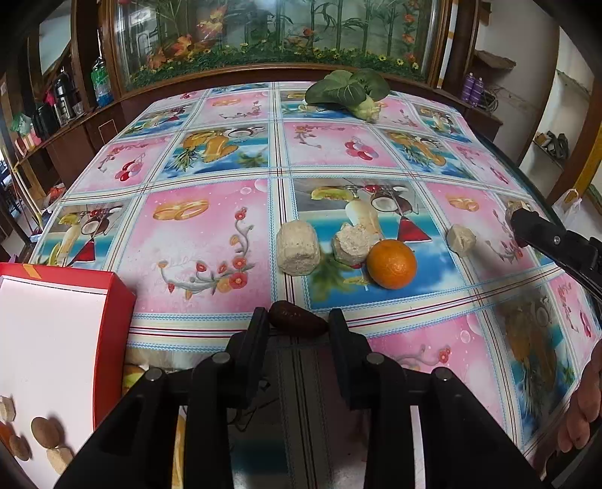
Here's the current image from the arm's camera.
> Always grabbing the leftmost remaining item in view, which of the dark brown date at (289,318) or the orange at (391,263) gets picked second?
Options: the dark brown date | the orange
the orange
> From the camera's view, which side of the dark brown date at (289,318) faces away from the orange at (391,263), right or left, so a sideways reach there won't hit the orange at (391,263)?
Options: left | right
left
